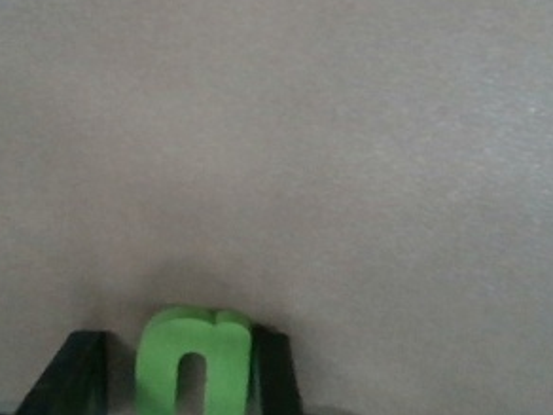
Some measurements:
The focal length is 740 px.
### Depth estimate for the spot at (474, 406), please. [centimetres]
16.6 cm

### Next, the distance between the spot at (444, 127) and the spot at (474, 406). [centimetres]
6.0 cm

### How distant is the spot at (540, 398) from the spot at (110, 173) (centimetres)?
10.4 cm

### For this image, determine the depth of the spot at (444, 220). [centimetres]
15.7 cm

### Distance of the spot at (110, 173) from the lens (centimetres)?
14.9 cm

### In the actual world, the spot at (444, 220) is how far from the spot at (527, 302) (centimetres)?
2.5 cm

### The spot at (216, 25) — depth (centimetres)?
14.5 cm

